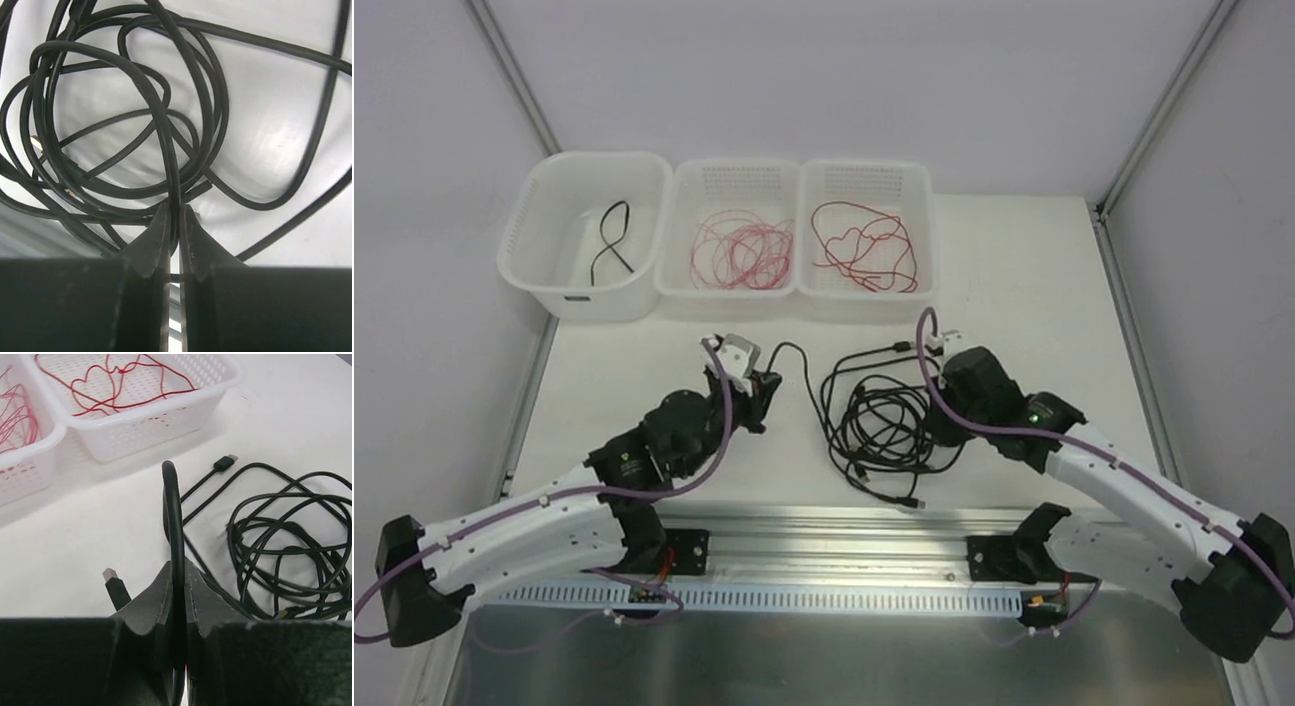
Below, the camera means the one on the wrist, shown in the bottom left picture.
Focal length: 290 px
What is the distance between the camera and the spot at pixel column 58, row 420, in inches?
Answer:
The camera is 12.6 in from the spot at pixel column 58, row 420.
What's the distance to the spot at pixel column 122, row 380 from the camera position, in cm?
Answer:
Looks like 51.0 cm.
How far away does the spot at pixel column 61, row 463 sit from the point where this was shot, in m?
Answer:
Roughly 0.421 m.
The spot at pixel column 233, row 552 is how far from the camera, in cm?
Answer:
35.8 cm or so.
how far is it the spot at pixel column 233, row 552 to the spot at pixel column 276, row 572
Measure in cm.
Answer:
~6.1 cm
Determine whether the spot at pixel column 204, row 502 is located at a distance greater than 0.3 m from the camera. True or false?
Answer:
True
